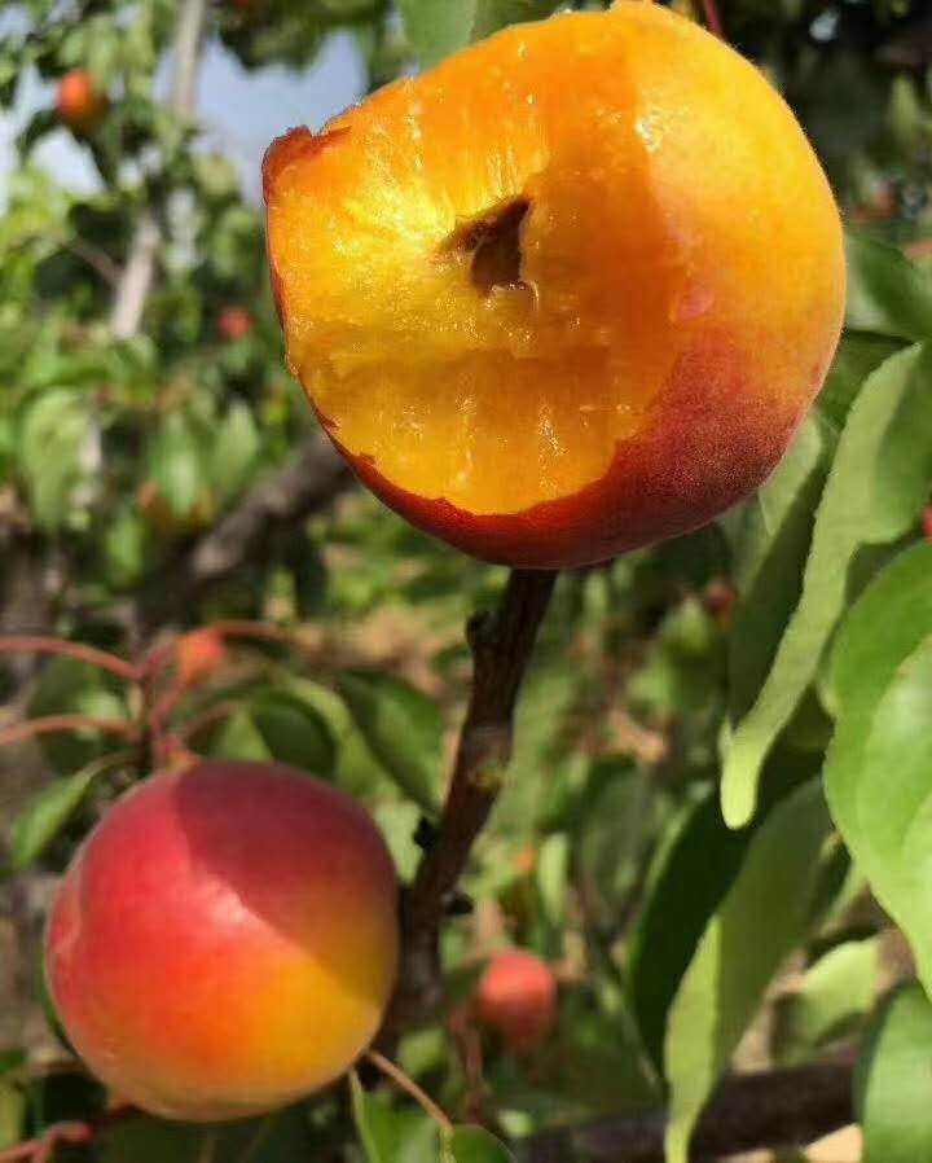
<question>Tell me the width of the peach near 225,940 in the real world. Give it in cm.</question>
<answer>5.2 centimetres</answer>
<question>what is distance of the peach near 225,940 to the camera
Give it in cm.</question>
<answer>28.1 centimetres</answer>
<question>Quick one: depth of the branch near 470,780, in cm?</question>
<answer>26.0 centimetres</answer>
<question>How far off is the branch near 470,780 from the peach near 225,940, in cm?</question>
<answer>5.0 centimetres</answer>
